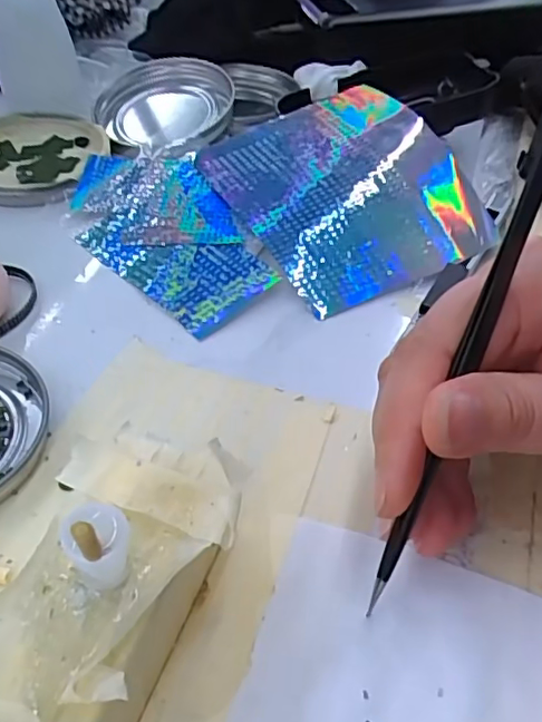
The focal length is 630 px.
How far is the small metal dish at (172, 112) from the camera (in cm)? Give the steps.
Opposite edges: (93, 109), (233, 108)
Real size ≈ 7.7 cm
Size in pixels = √((233 − 93)² + (109 − 108)²) = 140 px
Distance = focal length × real size ÷ size in pixels = 630 × 7.7 ÷ 140 = 34.6 cm
